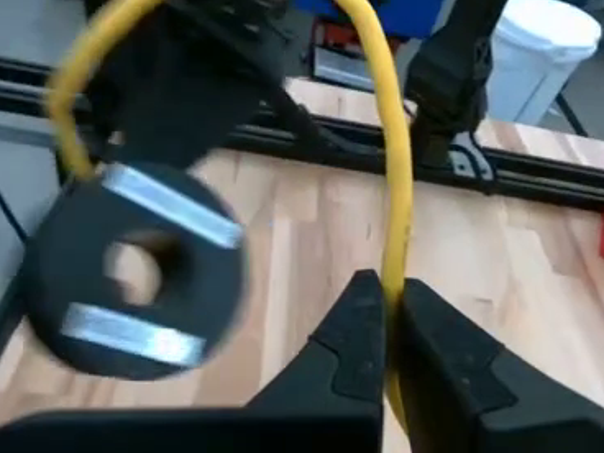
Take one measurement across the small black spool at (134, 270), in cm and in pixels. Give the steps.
Actual size ≈ 6.5 cm
Opposite edges: (134, 164), (134, 378)
Size in the image = 378 - 164 = 214 px
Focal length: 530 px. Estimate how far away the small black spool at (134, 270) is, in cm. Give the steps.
Depth = focal length * actual size / size in the image = 530 * 6.5 / 214 = 16.1 cm
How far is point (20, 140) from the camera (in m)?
1.604
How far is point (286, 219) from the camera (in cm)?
54.6
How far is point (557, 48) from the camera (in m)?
1.636
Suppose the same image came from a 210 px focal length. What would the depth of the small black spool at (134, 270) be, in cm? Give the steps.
Depth = focal length * actual size / size in the image = 210 * 6.5 / 214 = 6.4 cm
